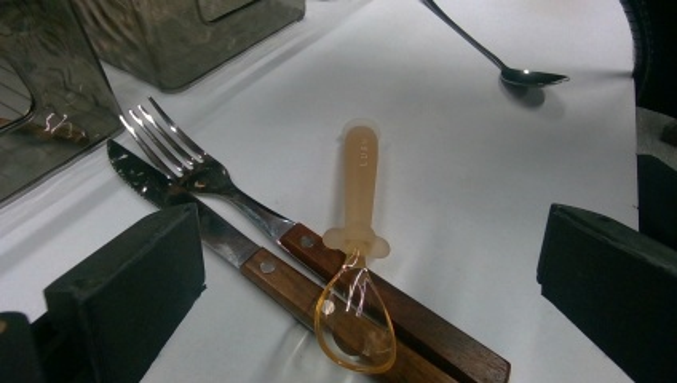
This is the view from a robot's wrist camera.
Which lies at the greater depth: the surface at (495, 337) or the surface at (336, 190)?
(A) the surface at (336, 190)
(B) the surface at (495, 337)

A

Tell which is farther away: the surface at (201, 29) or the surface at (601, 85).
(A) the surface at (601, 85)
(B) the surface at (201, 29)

A

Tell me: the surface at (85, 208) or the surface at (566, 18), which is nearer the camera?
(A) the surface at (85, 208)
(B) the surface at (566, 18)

A

